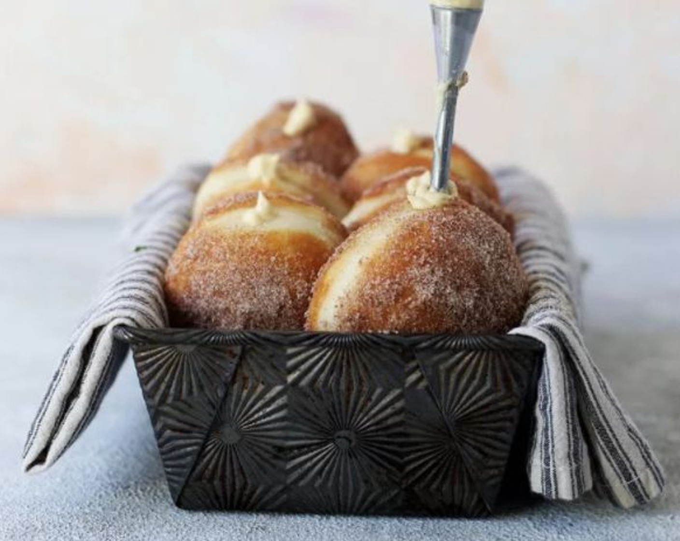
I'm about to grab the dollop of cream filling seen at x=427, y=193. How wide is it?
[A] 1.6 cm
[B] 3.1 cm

[A]

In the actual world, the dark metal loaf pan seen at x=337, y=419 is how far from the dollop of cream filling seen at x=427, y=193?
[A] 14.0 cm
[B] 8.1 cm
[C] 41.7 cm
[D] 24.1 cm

[B]

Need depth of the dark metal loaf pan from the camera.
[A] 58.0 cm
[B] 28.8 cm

[A]

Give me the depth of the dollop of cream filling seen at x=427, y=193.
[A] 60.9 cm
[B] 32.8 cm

[A]

